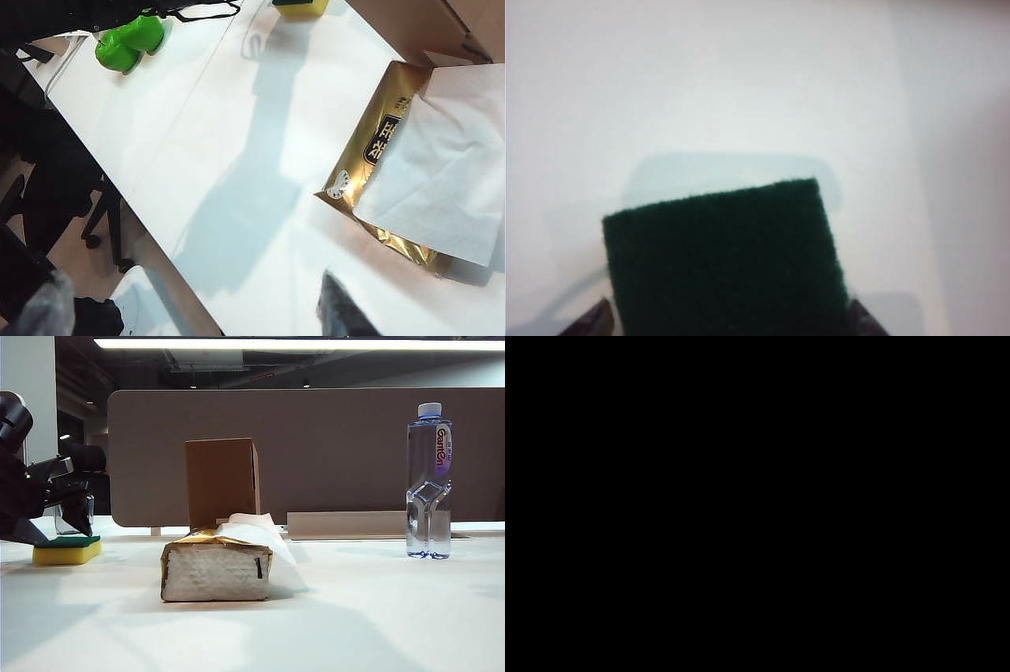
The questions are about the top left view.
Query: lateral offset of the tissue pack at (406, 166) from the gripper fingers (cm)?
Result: 12.4 cm right
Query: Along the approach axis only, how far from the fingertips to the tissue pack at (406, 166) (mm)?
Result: ~178 mm
